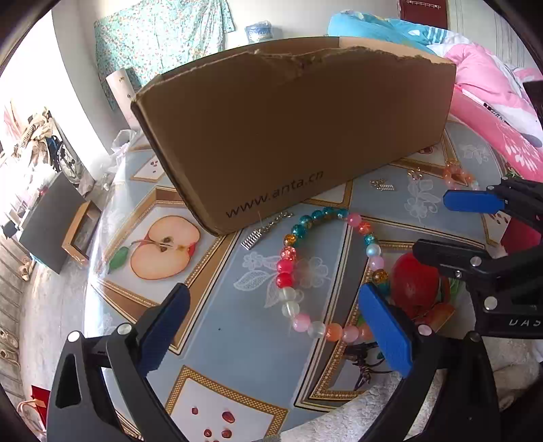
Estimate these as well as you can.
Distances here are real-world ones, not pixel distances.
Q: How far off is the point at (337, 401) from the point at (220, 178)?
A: 144 mm
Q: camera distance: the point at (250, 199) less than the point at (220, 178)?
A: no
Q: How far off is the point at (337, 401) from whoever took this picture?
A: 81 mm
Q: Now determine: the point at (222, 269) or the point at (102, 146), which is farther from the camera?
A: the point at (102, 146)
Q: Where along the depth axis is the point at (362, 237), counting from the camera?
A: 139 mm
